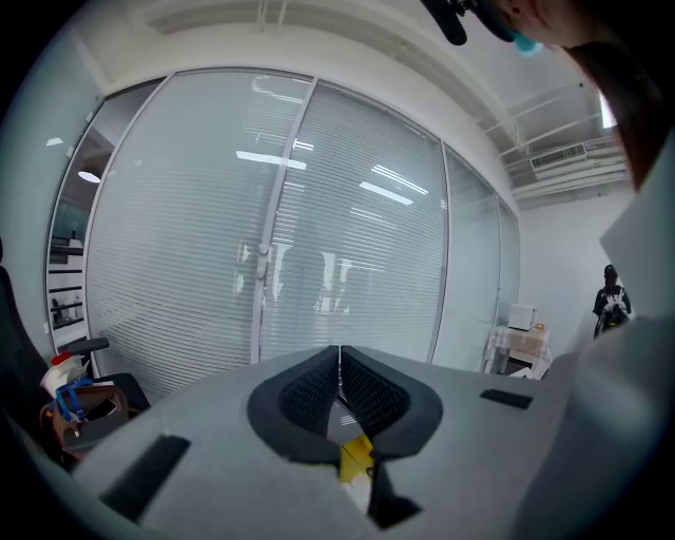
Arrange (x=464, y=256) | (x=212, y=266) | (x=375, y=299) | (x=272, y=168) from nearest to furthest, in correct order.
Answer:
(x=212, y=266)
(x=272, y=168)
(x=375, y=299)
(x=464, y=256)

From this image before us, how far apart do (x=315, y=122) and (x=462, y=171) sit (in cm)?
127.0

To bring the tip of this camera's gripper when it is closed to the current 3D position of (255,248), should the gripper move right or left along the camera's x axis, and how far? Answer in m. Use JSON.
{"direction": "left", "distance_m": 0.339}

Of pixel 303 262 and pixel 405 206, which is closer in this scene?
pixel 303 262

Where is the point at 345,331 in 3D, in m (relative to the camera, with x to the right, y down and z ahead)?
(0.030, 0.299, 0.717)

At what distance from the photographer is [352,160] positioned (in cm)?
72.5

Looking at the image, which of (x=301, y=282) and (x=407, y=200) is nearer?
(x=301, y=282)

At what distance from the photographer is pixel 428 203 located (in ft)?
2.92

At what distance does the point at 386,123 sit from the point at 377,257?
90.4 cm

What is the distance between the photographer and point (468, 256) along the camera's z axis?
102.5cm

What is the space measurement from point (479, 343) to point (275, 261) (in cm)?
184.5

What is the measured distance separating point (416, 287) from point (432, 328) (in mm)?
336

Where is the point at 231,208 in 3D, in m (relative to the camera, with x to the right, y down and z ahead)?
(-0.434, -0.242, 0.549)

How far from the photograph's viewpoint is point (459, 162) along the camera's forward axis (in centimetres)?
105.5

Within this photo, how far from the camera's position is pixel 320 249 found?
67.7 centimetres

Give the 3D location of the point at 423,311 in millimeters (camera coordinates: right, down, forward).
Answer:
(508, 263, 876)

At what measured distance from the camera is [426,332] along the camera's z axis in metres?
0.89

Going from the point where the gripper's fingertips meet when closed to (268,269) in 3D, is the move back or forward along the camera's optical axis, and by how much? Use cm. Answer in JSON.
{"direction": "forward", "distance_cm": 49.8}

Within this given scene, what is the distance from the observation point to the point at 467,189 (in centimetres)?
106.4

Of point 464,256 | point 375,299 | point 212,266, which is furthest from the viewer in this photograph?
point 464,256

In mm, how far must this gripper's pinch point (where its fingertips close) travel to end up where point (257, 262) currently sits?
588

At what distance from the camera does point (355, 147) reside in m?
0.73

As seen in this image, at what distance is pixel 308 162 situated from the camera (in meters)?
0.66

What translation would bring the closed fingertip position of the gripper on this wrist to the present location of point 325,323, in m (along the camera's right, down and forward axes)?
(-0.069, 0.193, 0.577)

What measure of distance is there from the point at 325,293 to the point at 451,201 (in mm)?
1095

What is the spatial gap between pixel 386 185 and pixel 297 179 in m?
0.47

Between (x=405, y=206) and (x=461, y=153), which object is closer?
(x=405, y=206)
